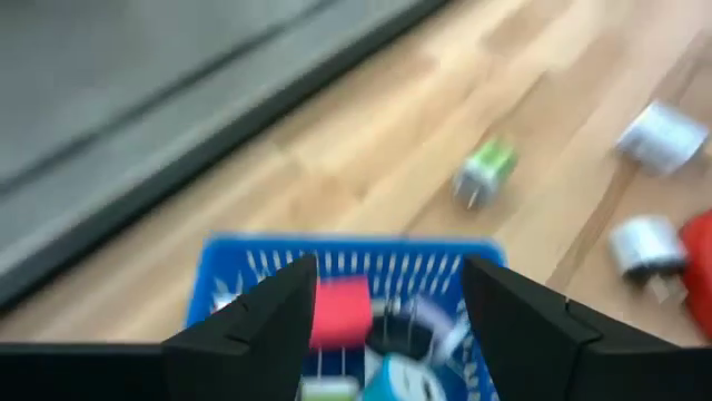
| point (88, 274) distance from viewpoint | 22.4 centimeters |
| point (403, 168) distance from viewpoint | 27.4 centimeters |
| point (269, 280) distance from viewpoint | 8.5 centimeters |
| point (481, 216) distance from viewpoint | 25.5 centimeters |
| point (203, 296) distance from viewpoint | 16.6 centimeters |
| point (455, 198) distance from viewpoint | 26.2 centimeters |
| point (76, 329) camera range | 20.9 centimeters |
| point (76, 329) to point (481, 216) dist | 26.4 centimeters |
